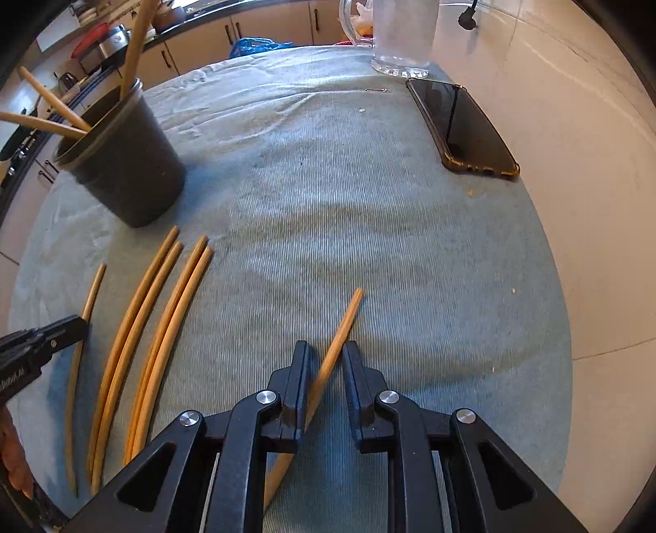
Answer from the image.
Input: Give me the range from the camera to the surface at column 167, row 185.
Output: 6.2 inches
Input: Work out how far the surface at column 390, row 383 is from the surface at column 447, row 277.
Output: 2.7 inches
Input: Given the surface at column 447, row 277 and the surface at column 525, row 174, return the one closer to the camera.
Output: the surface at column 447, row 277
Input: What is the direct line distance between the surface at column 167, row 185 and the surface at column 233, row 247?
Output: 3.3 inches
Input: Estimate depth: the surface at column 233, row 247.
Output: 6.0 inches
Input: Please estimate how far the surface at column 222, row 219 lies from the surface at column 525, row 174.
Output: 10.9 inches
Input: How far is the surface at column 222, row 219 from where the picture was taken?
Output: 6.3 inches
